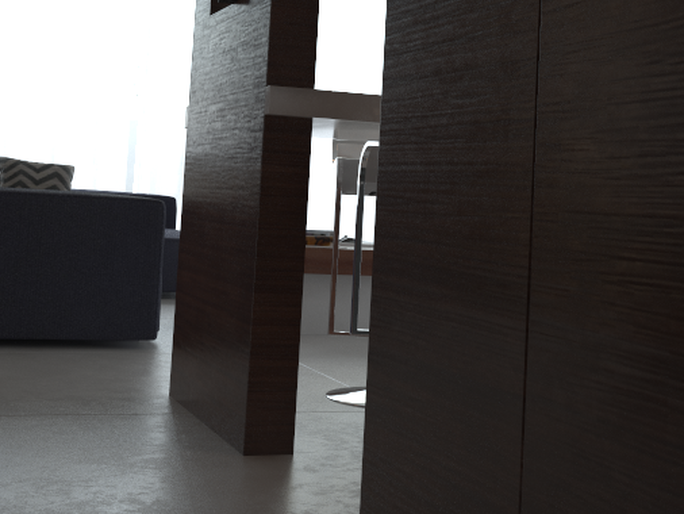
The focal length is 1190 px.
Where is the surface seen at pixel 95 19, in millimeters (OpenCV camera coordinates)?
(-1516, -1449, 7213)

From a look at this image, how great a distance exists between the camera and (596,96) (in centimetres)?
129

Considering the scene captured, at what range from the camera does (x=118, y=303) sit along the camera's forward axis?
402 cm

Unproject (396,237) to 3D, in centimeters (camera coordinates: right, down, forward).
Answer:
(8, -3, 180)

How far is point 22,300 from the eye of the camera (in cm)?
391

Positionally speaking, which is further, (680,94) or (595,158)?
(595,158)

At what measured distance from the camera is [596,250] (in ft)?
4.21

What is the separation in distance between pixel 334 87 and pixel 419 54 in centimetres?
601

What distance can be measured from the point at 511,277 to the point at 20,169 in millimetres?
5343

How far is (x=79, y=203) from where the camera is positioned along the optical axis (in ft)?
12.9

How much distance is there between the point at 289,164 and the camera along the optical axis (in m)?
2.52

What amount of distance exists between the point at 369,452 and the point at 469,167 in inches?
20.6

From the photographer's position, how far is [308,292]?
15.6 ft

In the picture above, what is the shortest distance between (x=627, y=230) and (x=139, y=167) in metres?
6.42

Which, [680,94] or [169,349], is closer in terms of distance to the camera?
[680,94]

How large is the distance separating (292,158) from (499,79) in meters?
1.06

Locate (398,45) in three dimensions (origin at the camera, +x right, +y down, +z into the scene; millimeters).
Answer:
(87, -325, 1819)

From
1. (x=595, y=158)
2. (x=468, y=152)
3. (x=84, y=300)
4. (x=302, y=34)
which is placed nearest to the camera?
(x=595, y=158)

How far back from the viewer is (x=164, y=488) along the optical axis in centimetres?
222

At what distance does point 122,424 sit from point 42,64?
4791mm

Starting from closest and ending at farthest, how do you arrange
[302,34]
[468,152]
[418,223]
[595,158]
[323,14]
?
[595,158]
[468,152]
[418,223]
[302,34]
[323,14]

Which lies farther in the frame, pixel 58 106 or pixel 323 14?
pixel 323 14

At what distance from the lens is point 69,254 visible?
13.0 ft
